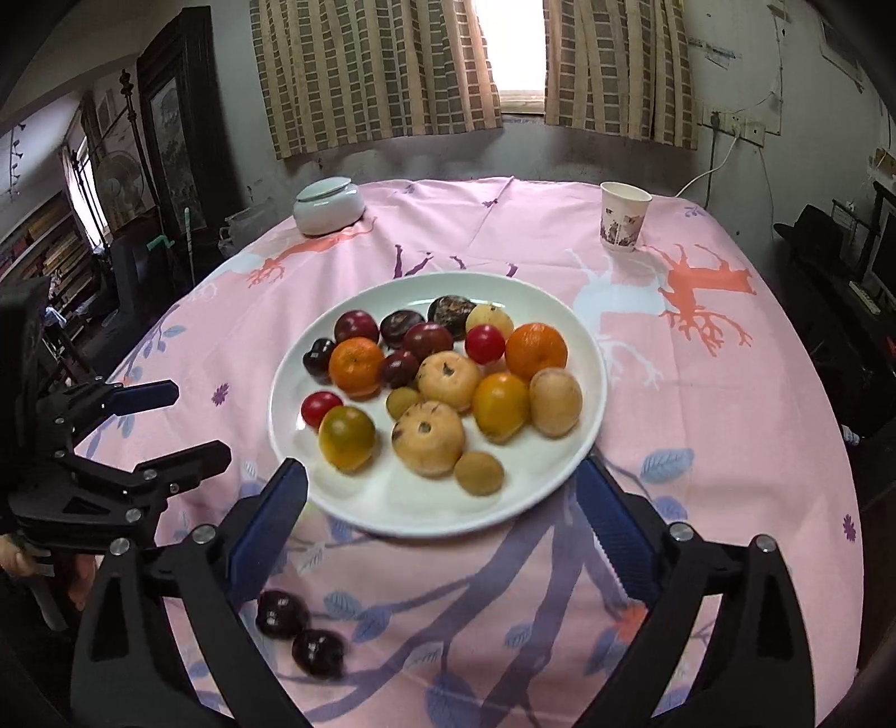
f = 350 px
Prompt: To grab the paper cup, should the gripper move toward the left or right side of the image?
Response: right

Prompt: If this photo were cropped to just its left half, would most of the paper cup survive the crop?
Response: no

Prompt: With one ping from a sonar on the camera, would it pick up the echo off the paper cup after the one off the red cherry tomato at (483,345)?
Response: yes

